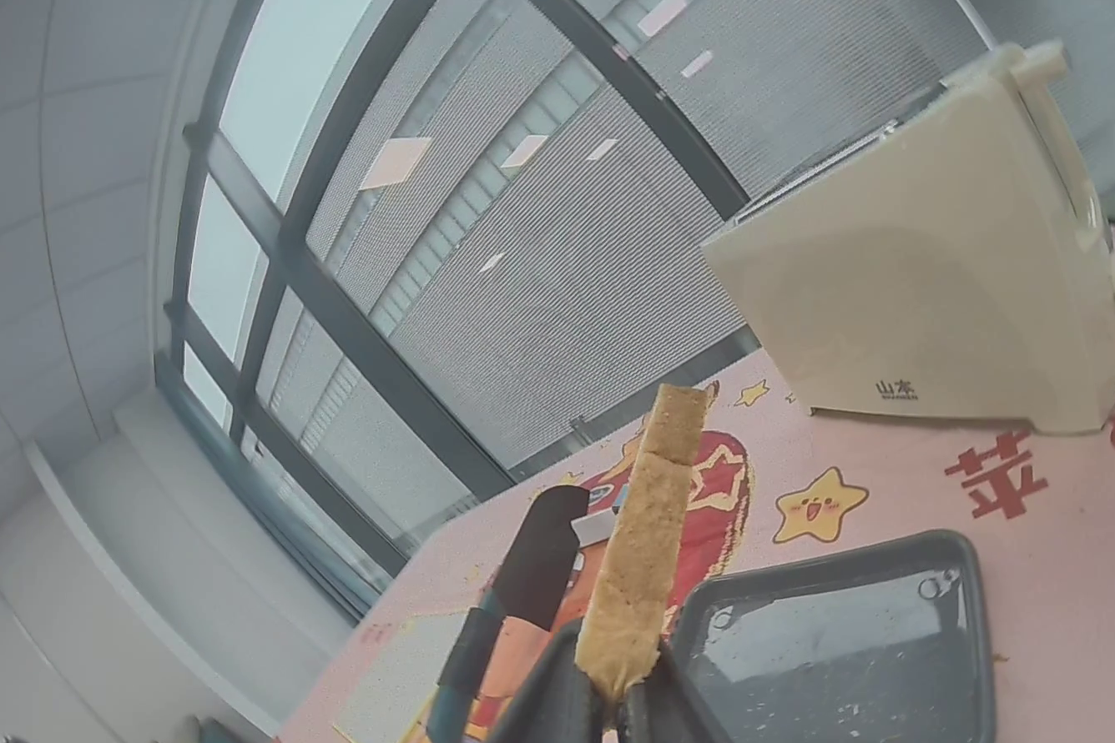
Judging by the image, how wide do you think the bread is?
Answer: 14 millimetres
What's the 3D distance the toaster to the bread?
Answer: 185 millimetres
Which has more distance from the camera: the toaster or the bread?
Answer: The toaster
